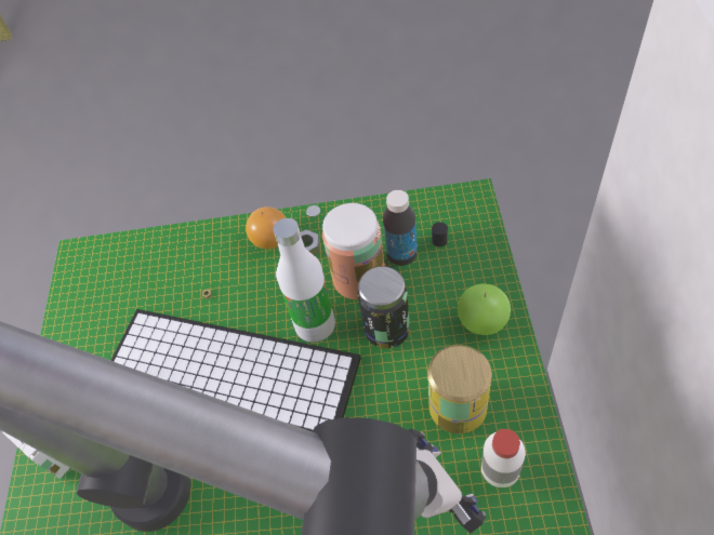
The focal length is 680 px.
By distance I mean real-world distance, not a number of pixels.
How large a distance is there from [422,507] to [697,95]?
589 mm

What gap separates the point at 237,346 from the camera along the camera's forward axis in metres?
0.96

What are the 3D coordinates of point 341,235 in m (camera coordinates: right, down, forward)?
(-0.021, -0.043, 0.904)

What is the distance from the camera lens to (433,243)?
1.05 meters

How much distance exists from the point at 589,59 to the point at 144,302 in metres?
1.92

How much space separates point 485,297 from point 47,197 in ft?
6.17

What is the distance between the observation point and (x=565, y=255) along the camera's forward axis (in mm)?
1940

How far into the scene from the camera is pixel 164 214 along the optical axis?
2.19 metres

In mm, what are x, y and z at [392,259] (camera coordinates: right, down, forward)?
(53, -12, 1030)

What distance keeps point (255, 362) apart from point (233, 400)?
0.208ft

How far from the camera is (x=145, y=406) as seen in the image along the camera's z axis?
1.519 ft

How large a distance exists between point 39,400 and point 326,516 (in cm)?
21.7

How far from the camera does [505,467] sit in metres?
0.78

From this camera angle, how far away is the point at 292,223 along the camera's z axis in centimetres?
80.4

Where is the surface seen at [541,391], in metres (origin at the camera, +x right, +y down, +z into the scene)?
(0.240, 0.162, 0.899)

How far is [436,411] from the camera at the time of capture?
0.85 m

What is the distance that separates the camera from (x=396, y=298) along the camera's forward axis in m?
0.86

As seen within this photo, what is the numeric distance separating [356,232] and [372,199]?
0.22 m
